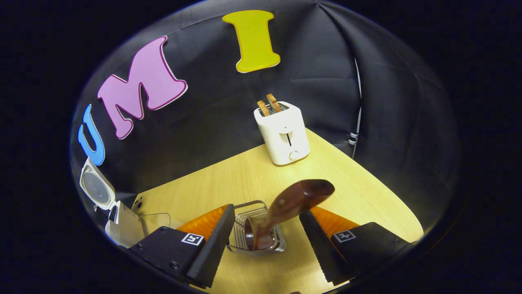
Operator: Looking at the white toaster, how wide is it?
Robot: Around 11.4 centimeters.
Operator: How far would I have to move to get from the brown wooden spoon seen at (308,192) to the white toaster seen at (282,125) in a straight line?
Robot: Around 25.7 centimeters.
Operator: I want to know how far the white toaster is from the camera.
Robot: Around 30.9 centimeters.
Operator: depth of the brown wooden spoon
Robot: Around 7.1 centimeters.
